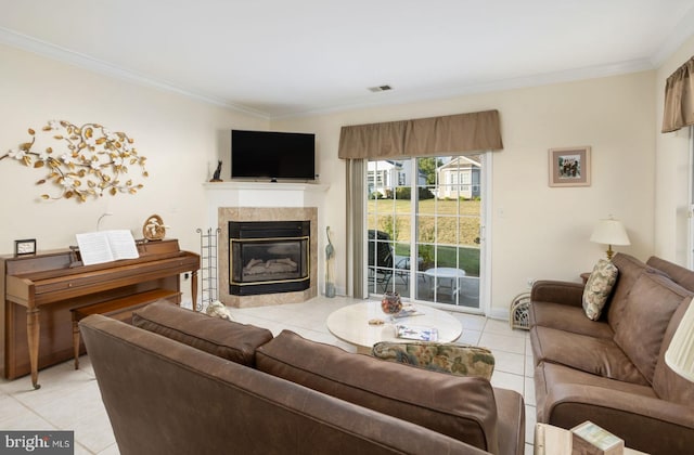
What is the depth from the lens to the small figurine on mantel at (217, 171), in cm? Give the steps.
Edge pixels: (221, 160), (212, 182)
Actual size across the line of sight ≈ 30.0 cm
Size in pixels = √((221 - 212)² + (182 - 160)²) = 24 px
Focal length ≈ 350 px
Depth = focal length × actual size / size in pixels = 350 × 30.0 / 24 = 437.5 cm
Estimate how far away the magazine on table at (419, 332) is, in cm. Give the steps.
Edge pixels: (395, 331), (438, 335)
Actual size across the line of sight ≈ 30.6 cm
Size in pixels = √((438 - 395)² + (335 - 331)²) = 43 px
Depth = focal length × actual size / size in pixels = 350 × 30.6 / 43 = 249.1 cm
